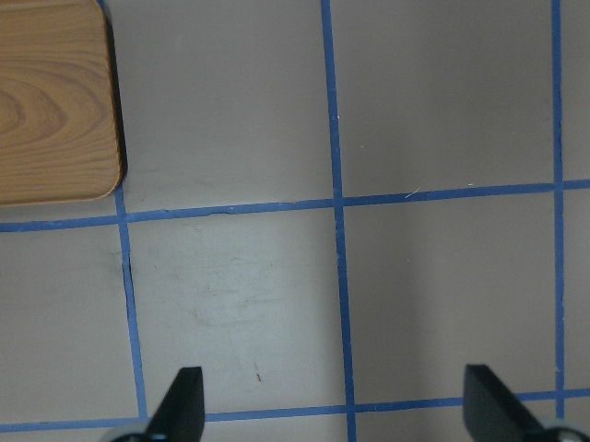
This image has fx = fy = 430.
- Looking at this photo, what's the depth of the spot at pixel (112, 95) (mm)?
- 458 mm
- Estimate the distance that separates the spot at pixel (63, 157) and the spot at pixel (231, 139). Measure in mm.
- 186 mm
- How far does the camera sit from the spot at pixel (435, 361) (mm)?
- 487 mm
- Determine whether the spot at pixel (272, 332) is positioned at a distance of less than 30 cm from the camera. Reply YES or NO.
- NO
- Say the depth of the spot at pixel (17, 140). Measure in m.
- 0.467 m
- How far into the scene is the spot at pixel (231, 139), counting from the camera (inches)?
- 18.4 in
